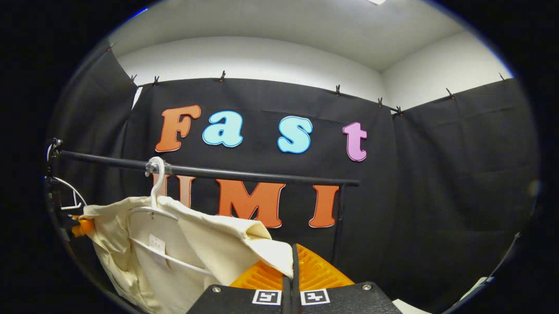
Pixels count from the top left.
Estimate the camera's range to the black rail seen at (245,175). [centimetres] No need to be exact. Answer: About 30 centimetres.
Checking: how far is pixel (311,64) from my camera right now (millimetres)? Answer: About 1482 millimetres.
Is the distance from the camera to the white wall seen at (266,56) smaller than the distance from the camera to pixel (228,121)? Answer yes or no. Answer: No.
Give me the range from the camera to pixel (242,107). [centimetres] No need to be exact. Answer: About 98 centimetres.
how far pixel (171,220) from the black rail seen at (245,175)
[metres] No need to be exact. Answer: About 0.17 metres.
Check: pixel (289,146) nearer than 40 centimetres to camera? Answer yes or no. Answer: No.
